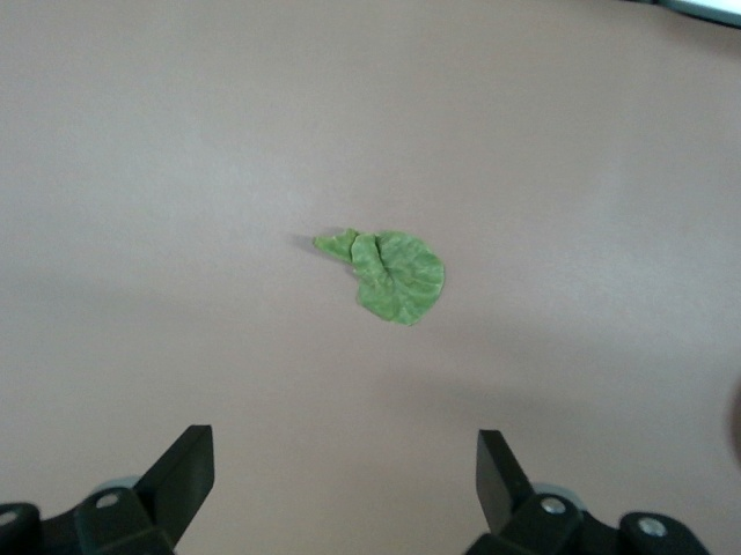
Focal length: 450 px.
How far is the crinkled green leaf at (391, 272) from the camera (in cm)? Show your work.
Physical span ≈ 12.7 cm
Edge pixels: (348, 229), (428, 309)
Span in pixels = √((428 - 348)² + (309 - 229)²) = 113 px
Depth = focal length × physical span / span in pixels = 450 × 12.7 / 113 = 50.6 cm
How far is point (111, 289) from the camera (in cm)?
50.4
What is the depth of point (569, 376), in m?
0.510
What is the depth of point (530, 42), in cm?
48.9
